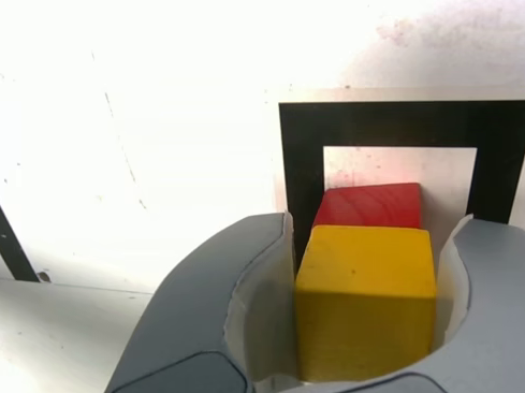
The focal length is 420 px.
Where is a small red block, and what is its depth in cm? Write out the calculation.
Position in the image: (388, 204)
Opposite edges: (320, 205), (420, 205)
Size in the image = 420 - 320 = 100 px
Physical size ≈ 4.0 cm
Depth = focal length * physical size / size in the image = 420 * 4.0 / 100 = 16.8 cm
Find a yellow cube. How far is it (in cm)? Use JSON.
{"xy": [359, 336], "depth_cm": 11.4}
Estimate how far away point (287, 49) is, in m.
0.159
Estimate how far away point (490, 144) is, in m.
0.163
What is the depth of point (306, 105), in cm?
17.0
